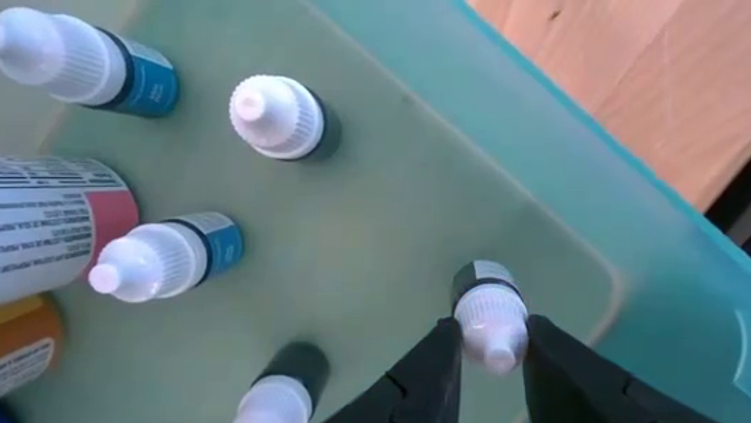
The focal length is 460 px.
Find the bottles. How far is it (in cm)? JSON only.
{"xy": [275, 115], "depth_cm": 9.0}
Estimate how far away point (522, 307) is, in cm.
10.6
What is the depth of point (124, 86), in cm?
10.6
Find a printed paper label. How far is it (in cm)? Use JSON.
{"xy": [45, 218], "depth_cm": 9.9}
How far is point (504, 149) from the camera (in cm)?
13.6
